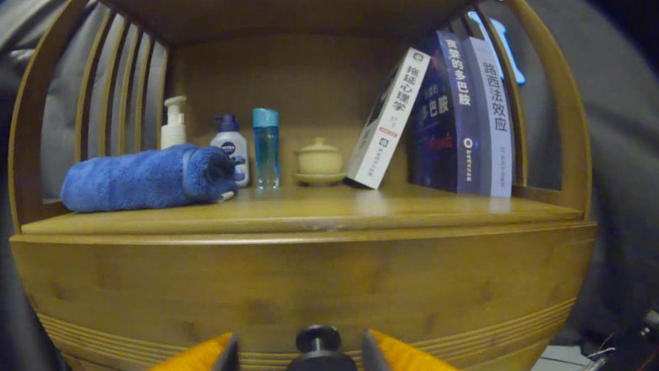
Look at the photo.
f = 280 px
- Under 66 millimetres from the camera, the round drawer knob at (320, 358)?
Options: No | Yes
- No
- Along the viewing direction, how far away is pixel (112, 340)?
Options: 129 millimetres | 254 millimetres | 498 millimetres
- 129 millimetres
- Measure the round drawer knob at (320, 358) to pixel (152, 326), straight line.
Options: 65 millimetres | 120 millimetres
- 120 millimetres
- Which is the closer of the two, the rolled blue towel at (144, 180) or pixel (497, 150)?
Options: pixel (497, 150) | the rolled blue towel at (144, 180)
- the rolled blue towel at (144, 180)
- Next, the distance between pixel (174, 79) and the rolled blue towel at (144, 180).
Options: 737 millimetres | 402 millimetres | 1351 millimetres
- 402 millimetres
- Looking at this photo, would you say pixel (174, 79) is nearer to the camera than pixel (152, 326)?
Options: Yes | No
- No
